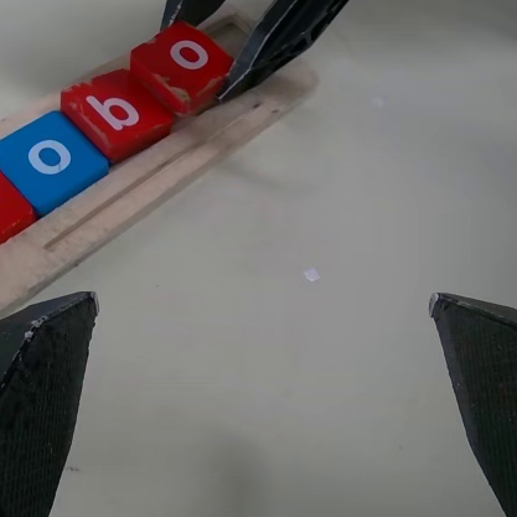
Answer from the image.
[request] Before I do anything, I need to know how wide the blue block located at (48,160) is.
1) 64 mm 2) 30 mm
[reply] 2)
[request] Compute the depth of the blue block located at (48,160) in camera coordinates.
1) 172 mm 2) 88 mm
[reply] 1)
